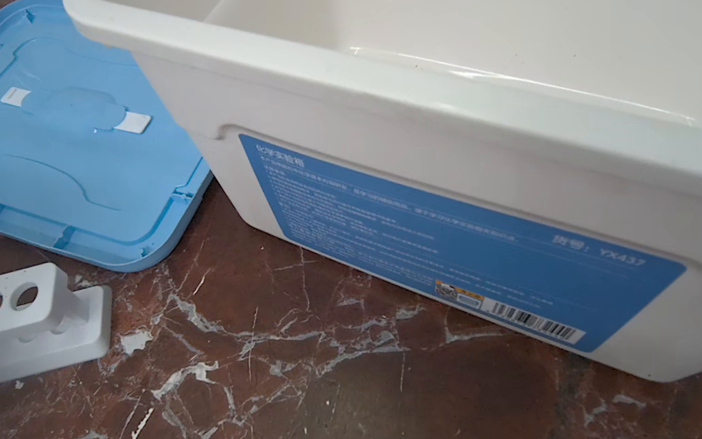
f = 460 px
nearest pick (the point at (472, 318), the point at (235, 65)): point at (235, 65)
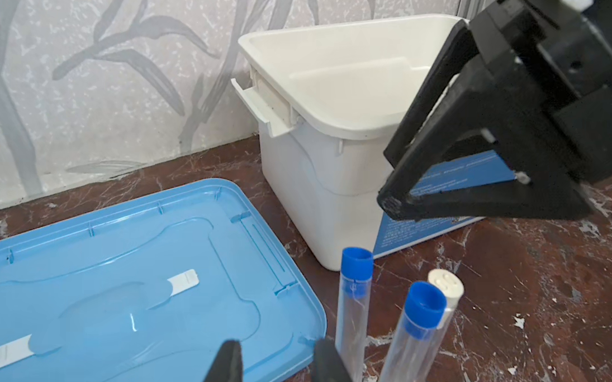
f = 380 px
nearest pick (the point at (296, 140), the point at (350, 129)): point at (350, 129)
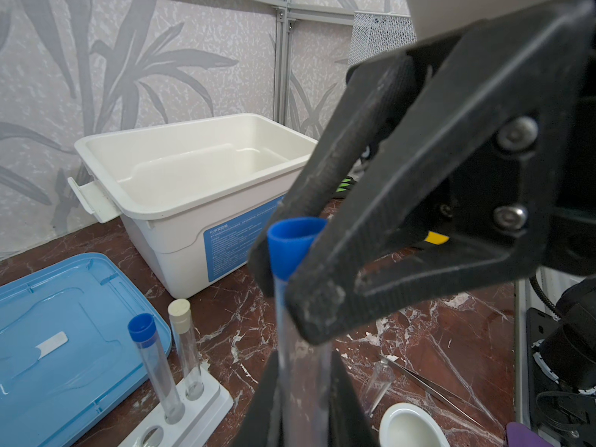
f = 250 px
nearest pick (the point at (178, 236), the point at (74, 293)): point at (178, 236)
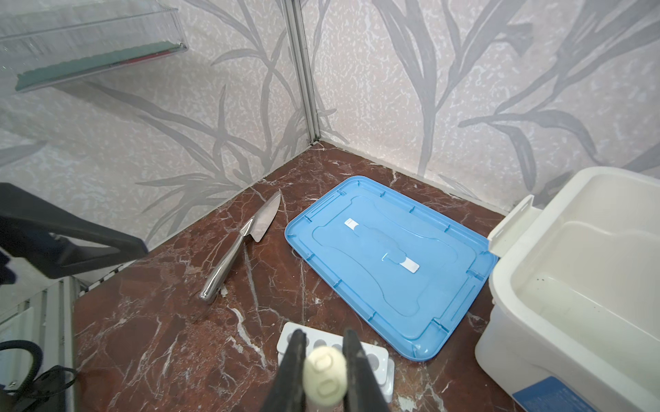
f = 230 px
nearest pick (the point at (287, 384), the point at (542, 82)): point at (287, 384)
